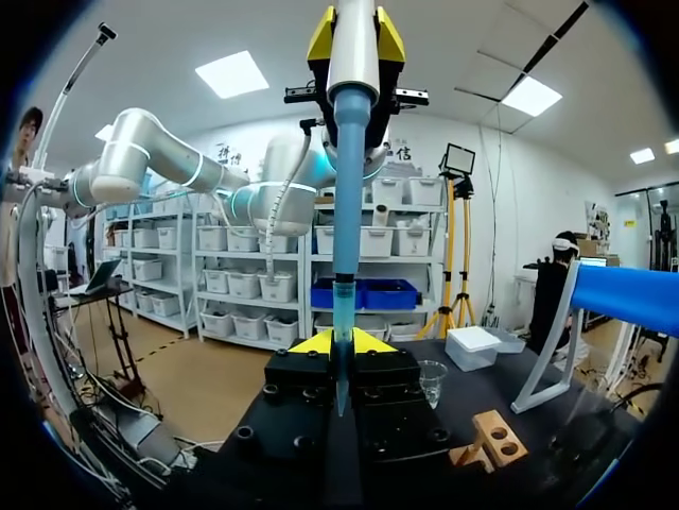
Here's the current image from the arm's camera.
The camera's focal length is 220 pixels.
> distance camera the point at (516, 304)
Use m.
2.16 m
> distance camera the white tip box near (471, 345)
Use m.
0.42 m
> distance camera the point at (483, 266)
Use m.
2.19 m
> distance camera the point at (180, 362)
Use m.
1.38 m
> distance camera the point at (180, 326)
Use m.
1.92 m
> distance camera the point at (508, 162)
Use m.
2.17 m
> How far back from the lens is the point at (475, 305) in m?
2.19 m
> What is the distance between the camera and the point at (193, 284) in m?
1.90 m
